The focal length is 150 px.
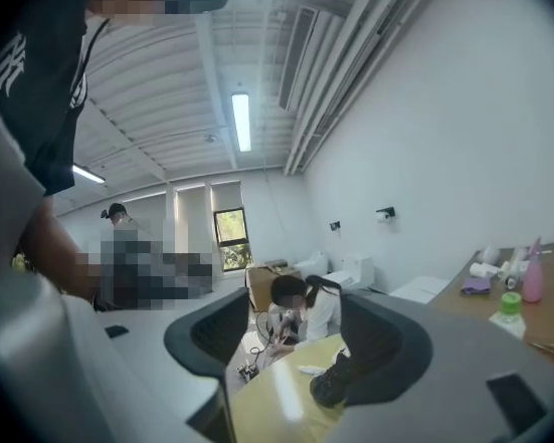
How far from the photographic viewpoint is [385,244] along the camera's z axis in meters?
1.276

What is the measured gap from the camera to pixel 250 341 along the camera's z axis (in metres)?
1.230

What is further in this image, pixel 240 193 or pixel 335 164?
pixel 240 193

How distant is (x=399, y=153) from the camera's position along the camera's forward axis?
0.939m

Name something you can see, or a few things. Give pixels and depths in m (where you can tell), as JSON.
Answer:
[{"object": "window", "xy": [230, 241]}, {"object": "strip light", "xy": [239, 121], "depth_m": 1.565}]

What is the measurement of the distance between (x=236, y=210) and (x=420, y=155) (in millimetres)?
3046

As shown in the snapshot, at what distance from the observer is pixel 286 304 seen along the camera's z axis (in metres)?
0.877

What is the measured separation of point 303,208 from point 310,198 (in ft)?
0.823

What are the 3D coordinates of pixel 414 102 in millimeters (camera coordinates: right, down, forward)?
(964, -868, 662)

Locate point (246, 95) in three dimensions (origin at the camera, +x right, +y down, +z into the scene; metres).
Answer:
(-0.321, -1.205, 1.228)

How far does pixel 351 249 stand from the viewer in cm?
187.7

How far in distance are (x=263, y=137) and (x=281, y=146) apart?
16.77 inches

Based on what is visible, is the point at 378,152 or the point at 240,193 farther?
the point at 240,193

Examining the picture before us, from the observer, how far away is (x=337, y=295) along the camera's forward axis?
0.796 m

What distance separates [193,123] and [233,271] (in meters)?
2.615

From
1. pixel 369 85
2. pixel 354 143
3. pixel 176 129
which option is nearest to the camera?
pixel 369 85

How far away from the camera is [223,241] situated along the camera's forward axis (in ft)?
10.106

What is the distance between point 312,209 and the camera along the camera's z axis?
9.827 ft
